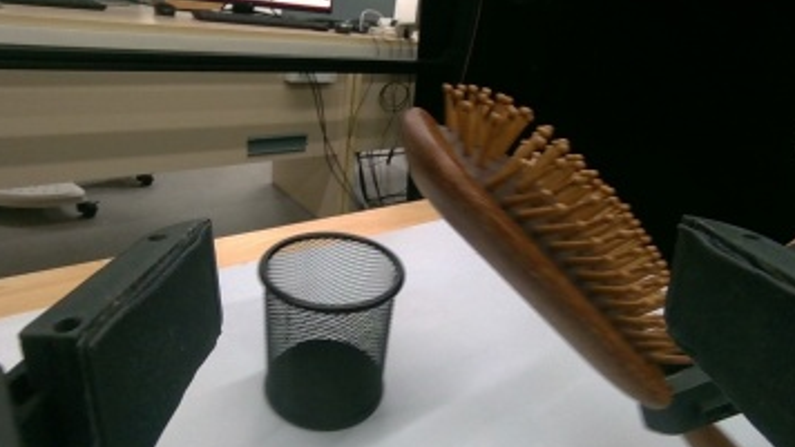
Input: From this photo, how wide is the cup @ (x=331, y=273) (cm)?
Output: Roughly 7.4 cm.
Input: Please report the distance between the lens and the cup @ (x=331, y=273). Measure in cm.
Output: Roughly 33.6 cm.
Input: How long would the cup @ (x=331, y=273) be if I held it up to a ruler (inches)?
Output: Roughly 5.0 in.
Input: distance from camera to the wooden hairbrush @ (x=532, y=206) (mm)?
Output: Roughly 139 mm.
